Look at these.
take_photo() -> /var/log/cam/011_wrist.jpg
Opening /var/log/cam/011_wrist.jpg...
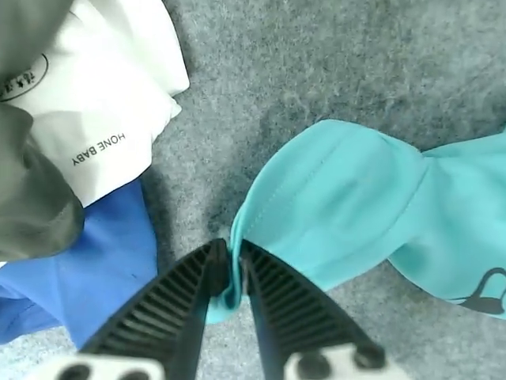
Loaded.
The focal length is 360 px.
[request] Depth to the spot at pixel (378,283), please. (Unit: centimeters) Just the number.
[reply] 22.3
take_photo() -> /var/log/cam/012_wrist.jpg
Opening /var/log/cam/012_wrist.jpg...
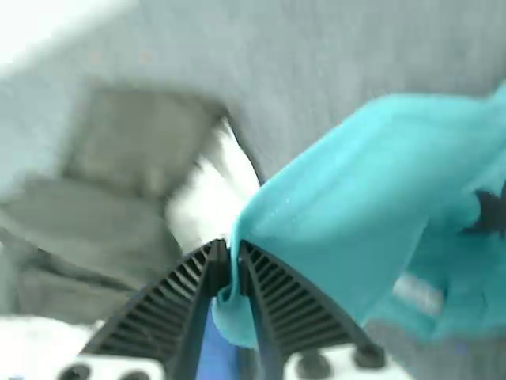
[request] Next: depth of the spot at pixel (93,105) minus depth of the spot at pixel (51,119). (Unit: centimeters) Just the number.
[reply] -6.5
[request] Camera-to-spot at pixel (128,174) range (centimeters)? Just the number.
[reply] 27.1
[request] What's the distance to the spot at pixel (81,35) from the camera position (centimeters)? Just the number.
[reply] 40.0
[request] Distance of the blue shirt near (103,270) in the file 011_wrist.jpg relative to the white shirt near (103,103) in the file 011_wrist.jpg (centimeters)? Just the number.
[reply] 7.9
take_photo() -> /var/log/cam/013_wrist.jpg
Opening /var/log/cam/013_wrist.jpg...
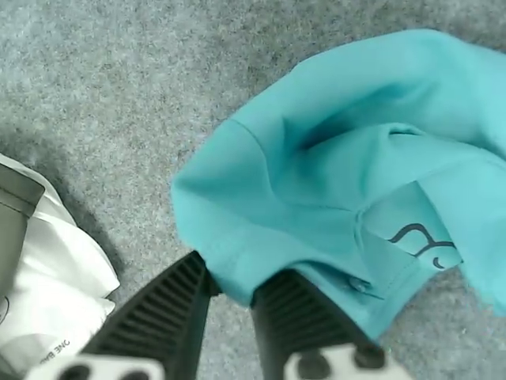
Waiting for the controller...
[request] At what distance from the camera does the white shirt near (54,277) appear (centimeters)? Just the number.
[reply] 20.5
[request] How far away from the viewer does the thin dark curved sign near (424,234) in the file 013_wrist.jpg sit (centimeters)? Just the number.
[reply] 17.6
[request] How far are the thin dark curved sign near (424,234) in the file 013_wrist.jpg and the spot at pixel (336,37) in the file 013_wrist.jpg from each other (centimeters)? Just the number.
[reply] 11.6
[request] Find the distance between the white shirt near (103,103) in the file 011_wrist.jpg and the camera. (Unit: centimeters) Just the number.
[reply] 15.4
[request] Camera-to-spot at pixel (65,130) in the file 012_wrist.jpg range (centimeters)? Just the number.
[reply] 37.3
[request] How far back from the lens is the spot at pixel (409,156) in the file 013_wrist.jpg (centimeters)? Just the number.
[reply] 15.6
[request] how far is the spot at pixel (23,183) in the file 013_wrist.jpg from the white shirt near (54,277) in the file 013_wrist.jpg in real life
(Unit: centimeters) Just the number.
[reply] 5.6
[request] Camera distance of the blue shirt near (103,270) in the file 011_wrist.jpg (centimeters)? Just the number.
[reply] 17.4
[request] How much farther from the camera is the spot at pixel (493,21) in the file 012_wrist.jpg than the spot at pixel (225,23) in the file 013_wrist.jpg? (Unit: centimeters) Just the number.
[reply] 4.5
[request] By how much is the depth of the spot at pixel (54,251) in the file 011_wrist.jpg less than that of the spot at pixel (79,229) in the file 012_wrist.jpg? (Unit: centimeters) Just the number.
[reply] 7.8
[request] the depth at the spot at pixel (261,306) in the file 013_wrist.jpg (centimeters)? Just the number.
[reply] 10.2
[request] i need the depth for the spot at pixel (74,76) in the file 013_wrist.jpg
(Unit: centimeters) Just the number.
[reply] 21.3
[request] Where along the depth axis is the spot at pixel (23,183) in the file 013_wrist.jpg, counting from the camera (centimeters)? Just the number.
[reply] 19.2
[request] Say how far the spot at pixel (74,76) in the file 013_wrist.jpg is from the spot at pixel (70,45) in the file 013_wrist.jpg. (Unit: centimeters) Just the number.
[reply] 1.8
